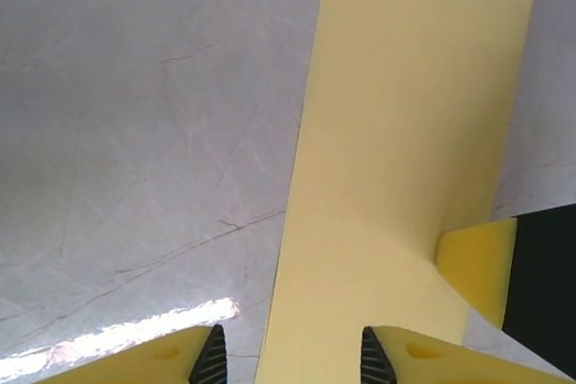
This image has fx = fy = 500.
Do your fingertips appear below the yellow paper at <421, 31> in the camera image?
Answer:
Yes.
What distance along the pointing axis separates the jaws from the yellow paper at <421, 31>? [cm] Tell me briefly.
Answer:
Roughly 12.4 centimetres ahead of the tips.
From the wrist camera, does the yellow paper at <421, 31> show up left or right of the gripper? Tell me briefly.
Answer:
Confirmed: right.
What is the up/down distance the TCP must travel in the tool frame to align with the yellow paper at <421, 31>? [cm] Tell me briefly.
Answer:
It's 3.4 centimetres up.
